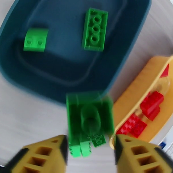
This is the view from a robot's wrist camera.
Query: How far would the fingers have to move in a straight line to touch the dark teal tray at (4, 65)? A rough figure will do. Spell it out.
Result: one hundred thirty millimetres
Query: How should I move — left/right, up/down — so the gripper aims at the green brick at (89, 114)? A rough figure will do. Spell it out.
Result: left one millimetre, then up twenty-five millimetres
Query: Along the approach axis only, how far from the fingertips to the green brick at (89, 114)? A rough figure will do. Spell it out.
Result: eight millimetres
